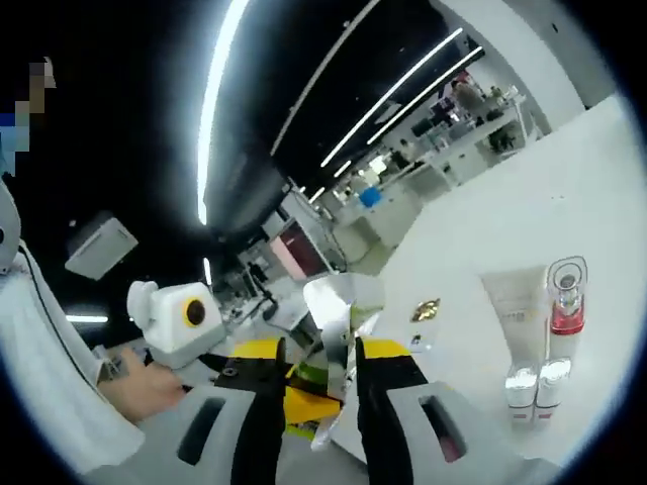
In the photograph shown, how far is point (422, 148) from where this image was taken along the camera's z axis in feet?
13.561

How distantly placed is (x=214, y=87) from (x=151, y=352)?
6.655 feet

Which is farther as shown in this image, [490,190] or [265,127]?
[265,127]

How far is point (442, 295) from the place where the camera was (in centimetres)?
42.5

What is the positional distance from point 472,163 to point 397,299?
2050 millimetres

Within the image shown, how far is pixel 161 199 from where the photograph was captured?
89.79 inches

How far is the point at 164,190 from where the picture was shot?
7.221 ft

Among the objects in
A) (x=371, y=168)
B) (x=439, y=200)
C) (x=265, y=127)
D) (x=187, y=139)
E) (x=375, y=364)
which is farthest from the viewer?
(x=371, y=168)

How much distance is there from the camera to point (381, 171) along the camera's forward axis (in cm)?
486.6

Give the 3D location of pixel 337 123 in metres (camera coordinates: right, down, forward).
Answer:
(0.365, -2.511, 3.981)

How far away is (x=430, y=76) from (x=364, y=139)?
7.753ft

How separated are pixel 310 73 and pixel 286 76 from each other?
0.368 metres

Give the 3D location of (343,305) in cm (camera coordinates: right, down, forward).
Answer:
(1.1, 2.9, 9.8)

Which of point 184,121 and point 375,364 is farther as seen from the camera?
point 184,121

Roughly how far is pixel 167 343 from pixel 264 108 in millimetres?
3087

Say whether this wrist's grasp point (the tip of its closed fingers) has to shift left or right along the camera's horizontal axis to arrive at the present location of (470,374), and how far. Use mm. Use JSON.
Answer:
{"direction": "right", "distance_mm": 206}

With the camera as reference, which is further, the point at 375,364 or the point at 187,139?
the point at 187,139

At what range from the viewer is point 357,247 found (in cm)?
380.8

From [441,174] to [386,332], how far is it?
1.782 meters

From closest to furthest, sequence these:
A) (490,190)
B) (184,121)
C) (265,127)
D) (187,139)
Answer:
(490,190) → (184,121) → (187,139) → (265,127)

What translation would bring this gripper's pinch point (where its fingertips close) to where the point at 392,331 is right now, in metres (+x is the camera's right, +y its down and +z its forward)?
(0.160, 0.152, 0.325)

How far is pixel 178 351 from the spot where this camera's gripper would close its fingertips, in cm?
12.8

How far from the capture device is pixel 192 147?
2002mm

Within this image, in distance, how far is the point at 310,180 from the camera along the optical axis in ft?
17.405

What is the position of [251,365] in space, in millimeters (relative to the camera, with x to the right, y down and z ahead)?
(-28, 49, 74)

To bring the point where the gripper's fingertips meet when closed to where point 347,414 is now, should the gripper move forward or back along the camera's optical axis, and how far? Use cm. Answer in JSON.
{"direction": "forward", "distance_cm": 17.5}

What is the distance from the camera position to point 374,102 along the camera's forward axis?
375.2 centimetres
